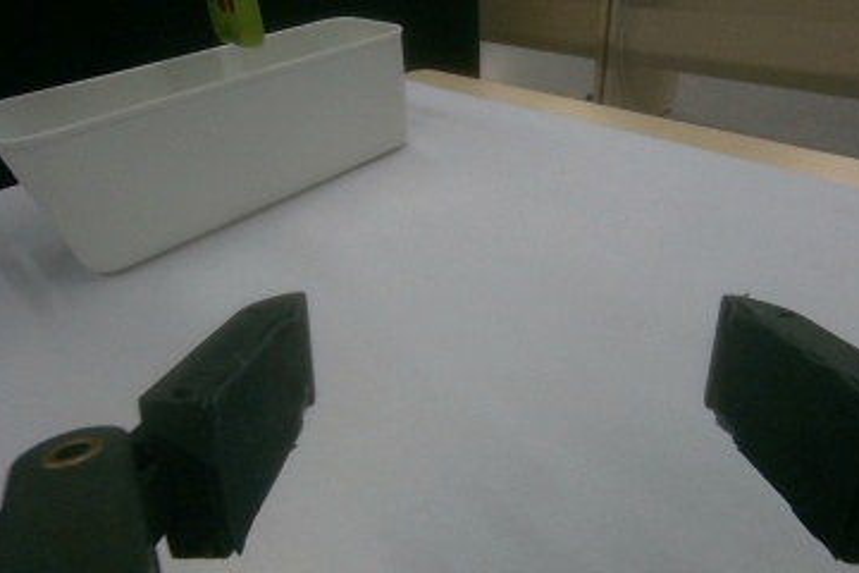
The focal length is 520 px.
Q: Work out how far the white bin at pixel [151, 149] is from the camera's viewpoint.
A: I'd say 31.0 centimetres.
